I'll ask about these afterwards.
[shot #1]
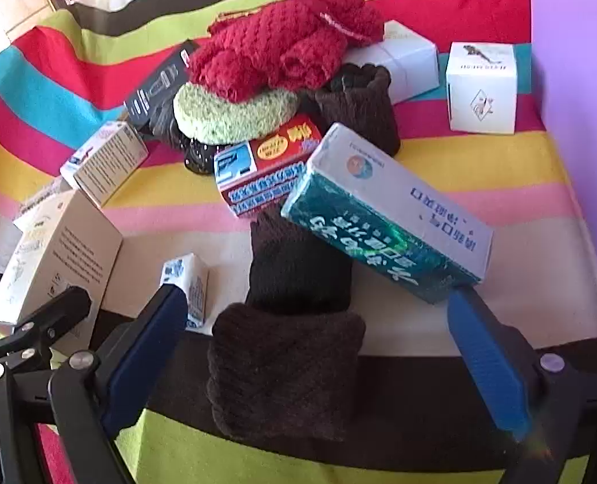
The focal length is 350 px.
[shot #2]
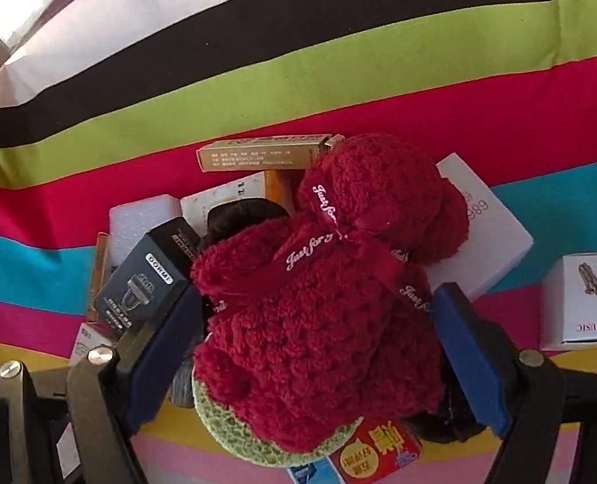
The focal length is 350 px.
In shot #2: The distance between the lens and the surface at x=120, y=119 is 9 inches.
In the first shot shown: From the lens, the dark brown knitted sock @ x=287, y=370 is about 4 inches away.
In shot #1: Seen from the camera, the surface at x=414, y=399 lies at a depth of 4 inches.
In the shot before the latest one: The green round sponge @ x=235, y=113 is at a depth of 7 inches.
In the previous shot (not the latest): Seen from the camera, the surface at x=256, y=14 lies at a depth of 7 inches.
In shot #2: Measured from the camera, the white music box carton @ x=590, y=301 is 4 inches away.
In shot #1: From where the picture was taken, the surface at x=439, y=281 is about 5 inches away.
